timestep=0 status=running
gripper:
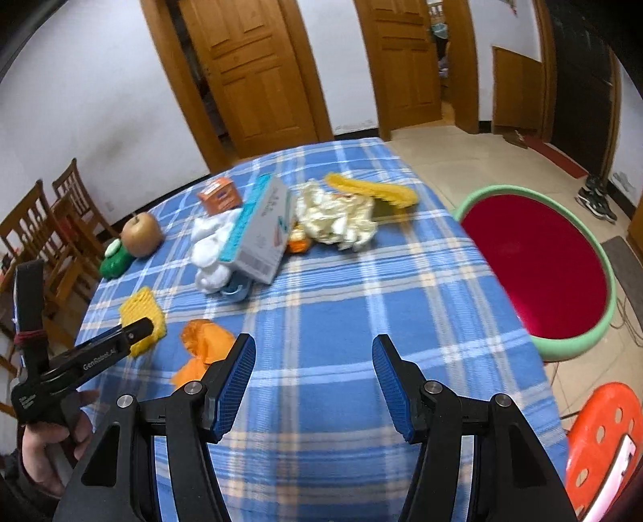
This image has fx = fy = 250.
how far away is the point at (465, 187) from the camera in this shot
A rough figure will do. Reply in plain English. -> Relative to the camera, the point at (465, 187) sits at a depth of 113 cm.
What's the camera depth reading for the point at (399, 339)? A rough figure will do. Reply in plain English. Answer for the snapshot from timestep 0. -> The depth at the point at (399, 339) is 16 cm.
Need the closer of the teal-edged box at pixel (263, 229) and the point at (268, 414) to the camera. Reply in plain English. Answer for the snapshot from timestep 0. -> Of the point at (268, 414) and the teal-edged box at pixel (263, 229), the one nearer the lens is the point at (268, 414).
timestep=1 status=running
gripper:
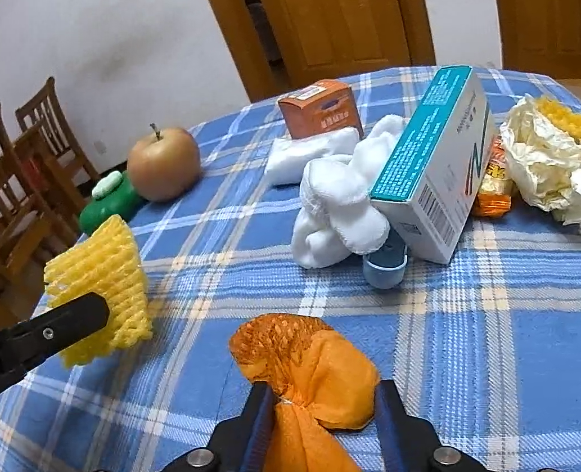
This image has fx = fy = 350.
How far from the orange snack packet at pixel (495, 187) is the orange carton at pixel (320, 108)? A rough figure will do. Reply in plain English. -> The Euclidean distance from the orange carton at pixel (320, 108) to the orange snack packet at pixel (495, 187) measures 14 cm.
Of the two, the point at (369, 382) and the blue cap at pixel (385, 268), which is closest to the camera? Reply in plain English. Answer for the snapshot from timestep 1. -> When the point at (369, 382) and the blue cap at pixel (385, 268) are compared by distance to the camera, the closer is the point at (369, 382).
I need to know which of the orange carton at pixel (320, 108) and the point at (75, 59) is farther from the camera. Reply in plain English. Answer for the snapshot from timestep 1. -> Of the two, the orange carton at pixel (320, 108) and the point at (75, 59), the farther is the point at (75, 59).
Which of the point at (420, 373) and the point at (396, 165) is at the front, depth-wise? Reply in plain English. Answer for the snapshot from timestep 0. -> Comparing the point at (420, 373) with the point at (396, 165), the nearer to the camera is the point at (420, 373).
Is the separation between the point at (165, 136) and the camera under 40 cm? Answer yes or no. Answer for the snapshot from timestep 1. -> yes
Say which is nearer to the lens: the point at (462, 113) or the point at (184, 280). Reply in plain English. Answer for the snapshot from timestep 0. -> Between the point at (462, 113) and the point at (184, 280), the one that comes first in depth is the point at (184, 280).
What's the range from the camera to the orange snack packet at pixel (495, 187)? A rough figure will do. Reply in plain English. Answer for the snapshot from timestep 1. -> Looking through the camera, the orange snack packet at pixel (495, 187) is about 16 cm away.
